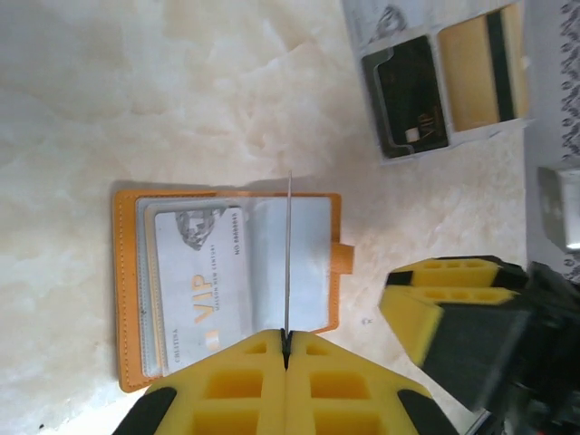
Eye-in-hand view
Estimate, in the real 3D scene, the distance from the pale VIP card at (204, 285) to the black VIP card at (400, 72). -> About 22.9 cm.
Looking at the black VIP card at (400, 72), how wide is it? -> Approximately 5.5 cm.
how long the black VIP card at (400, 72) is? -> Approximately 8.9 cm.
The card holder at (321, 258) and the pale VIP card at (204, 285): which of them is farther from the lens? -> Probably the card holder.
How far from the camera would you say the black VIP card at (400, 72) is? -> Estimated at 29.0 cm.
